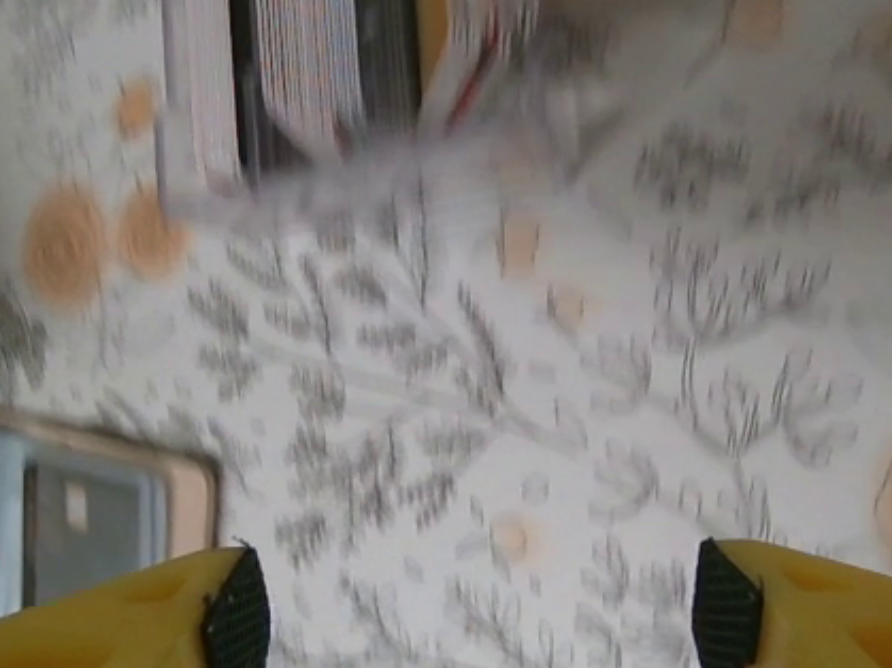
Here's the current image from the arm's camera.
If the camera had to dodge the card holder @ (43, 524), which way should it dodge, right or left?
Right
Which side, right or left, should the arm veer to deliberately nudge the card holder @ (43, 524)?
Left
